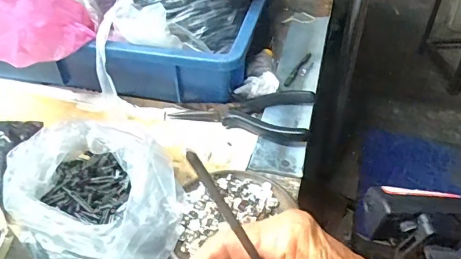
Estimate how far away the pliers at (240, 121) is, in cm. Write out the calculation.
Edge pixels: (165, 116), (314, 94)
True size across the view ~ 16.4 cm
Size in the image = sqrt((314 - 165)**2 + (116 - 94)**2) = 151 px
Focal length ~ 420 px
Depth = focal length * true size / size in the image = 420 * 16.4 / 151 = 45.6 cm
